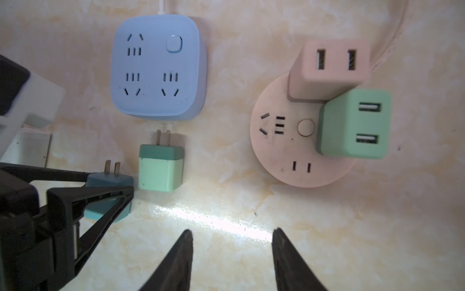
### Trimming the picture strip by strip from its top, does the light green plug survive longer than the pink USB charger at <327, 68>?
Yes.

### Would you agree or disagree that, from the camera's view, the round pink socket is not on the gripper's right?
Disagree.

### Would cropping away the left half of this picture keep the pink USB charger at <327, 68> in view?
Yes.

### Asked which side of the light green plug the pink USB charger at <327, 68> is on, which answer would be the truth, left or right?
Right.

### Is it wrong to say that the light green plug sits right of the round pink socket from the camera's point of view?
Yes.

